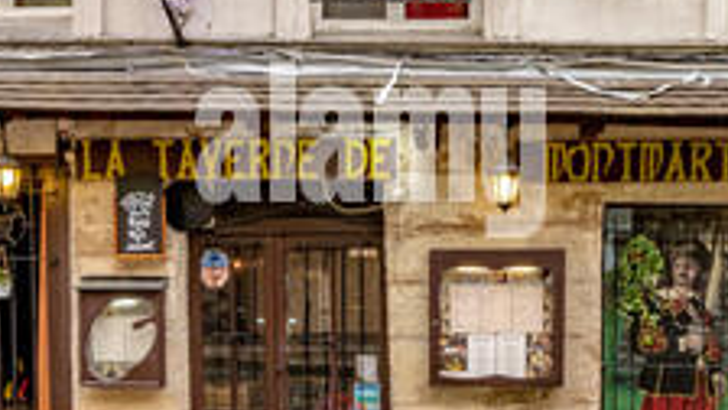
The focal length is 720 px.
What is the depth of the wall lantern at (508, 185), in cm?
500.8
